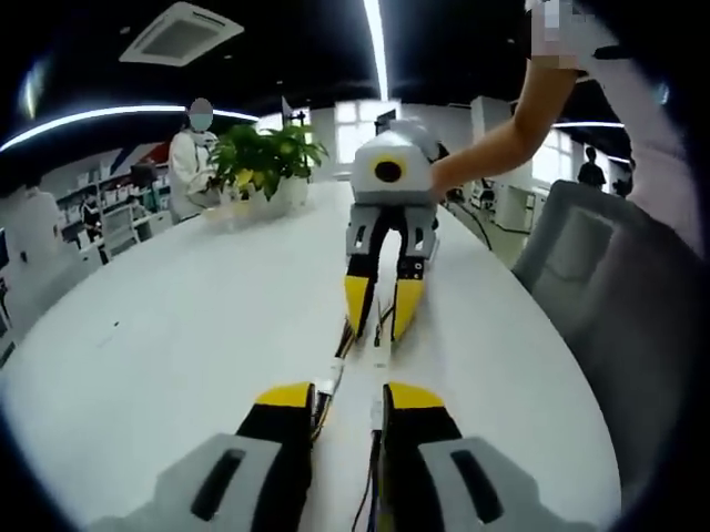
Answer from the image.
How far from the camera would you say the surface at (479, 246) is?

About 16.0 in

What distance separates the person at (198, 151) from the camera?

About 45.1 in

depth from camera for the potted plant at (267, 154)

About 22.6 in

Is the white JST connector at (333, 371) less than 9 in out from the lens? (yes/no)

Yes

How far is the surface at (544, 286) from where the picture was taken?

About 9.9 in

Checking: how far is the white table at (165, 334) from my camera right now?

About 8.3 in

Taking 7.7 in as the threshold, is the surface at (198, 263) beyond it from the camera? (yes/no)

Yes

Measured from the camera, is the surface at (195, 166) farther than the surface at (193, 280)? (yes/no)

Yes

